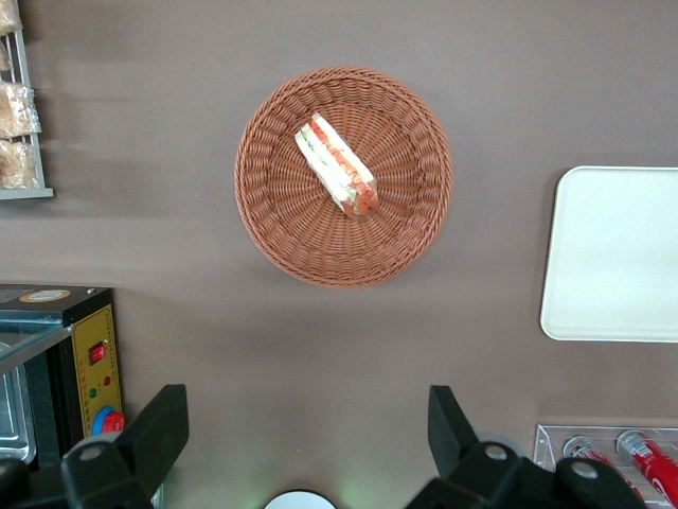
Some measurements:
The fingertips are 467 millimetres off the tabletop.
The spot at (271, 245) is 49 millimetres above the tabletop.
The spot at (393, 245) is 22 millimetres above the tabletop.
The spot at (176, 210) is 0 millimetres above the tabletop.
